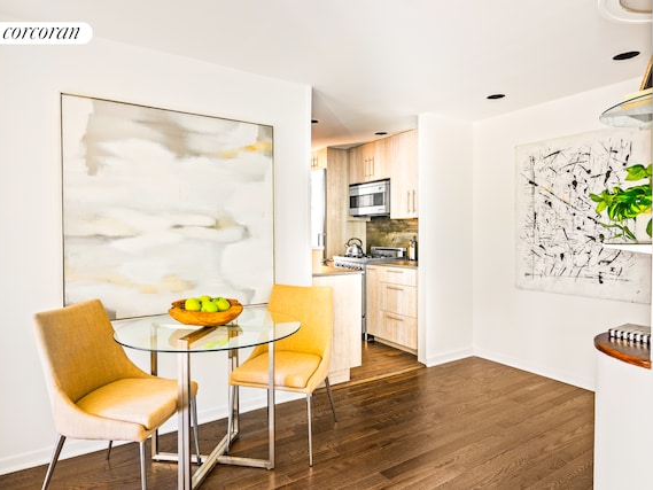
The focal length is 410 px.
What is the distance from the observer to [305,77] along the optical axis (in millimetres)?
3143

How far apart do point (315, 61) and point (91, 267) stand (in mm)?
1980

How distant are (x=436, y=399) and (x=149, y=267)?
237cm

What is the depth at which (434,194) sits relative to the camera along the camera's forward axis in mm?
4145

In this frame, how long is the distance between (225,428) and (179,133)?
204 cm

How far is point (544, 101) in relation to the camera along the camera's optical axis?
368 centimetres

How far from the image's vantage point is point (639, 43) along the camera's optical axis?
2.50 m

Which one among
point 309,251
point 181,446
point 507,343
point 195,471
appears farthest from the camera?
point 507,343

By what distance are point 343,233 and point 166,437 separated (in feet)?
12.3

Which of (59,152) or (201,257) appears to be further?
(201,257)

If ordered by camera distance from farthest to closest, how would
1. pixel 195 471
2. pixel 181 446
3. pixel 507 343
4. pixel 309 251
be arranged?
pixel 507 343
pixel 309 251
pixel 195 471
pixel 181 446

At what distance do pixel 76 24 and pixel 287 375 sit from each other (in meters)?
2.36

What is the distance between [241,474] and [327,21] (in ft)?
8.39

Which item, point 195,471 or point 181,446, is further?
point 195,471

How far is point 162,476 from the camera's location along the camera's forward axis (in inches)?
88.2

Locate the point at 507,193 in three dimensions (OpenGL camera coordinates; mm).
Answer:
(1828, 521, -4071)

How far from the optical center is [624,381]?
61.4 inches

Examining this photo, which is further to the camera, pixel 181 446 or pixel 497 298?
pixel 497 298

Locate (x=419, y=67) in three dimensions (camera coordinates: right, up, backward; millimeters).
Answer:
(674, 1288, -2939)

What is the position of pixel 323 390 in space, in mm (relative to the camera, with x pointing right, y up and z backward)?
(-28, -1241, -3476)

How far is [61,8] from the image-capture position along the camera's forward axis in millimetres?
2220

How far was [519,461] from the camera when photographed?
2.34 m

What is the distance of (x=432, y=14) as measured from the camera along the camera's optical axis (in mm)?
2213
